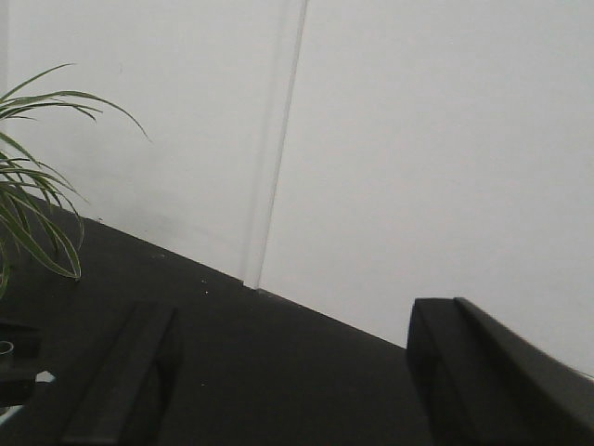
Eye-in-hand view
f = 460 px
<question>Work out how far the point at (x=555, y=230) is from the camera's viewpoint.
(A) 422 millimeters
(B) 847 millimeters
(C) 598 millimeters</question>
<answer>(C)</answer>
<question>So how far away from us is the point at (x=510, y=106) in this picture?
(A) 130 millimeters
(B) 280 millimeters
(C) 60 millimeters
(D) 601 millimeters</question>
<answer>(D)</answer>
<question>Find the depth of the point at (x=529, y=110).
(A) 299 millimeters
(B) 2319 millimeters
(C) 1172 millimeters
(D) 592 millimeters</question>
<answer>(D)</answer>
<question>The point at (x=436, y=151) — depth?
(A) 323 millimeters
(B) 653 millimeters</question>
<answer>(B)</answer>
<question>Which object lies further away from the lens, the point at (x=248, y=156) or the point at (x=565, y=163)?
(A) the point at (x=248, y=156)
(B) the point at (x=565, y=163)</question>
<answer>(A)</answer>
